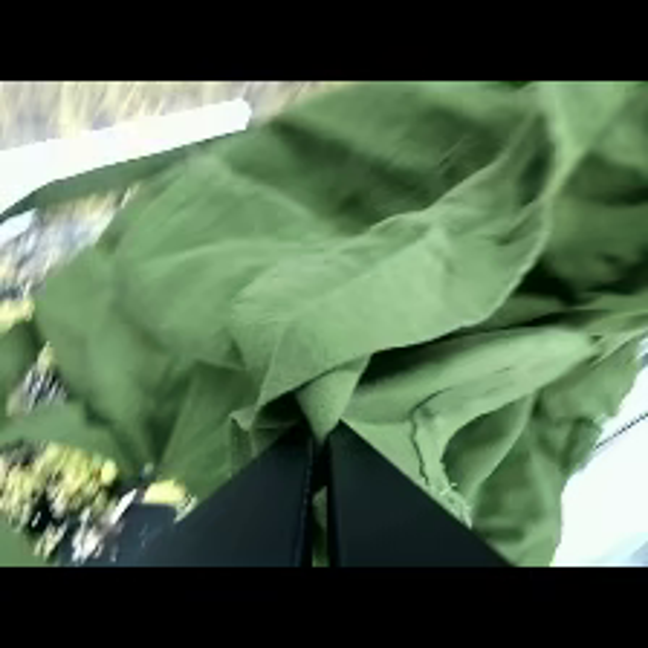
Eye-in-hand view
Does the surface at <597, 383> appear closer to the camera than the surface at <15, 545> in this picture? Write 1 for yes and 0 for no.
0
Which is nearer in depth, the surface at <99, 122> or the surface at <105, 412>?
The surface at <105, 412>.
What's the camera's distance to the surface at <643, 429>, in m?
0.598 m.
